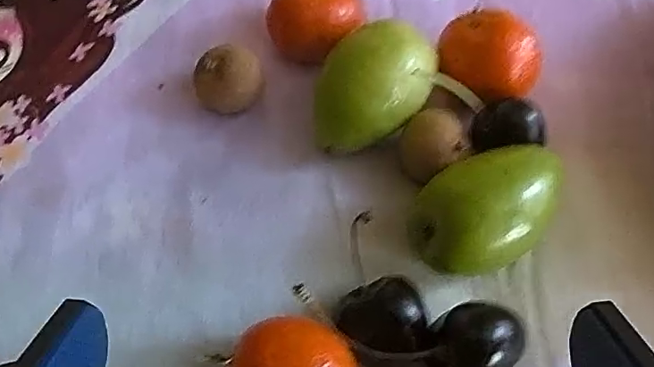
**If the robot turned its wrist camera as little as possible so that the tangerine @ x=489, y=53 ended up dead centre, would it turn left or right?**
right

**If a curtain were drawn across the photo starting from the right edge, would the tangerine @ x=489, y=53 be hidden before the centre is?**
yes

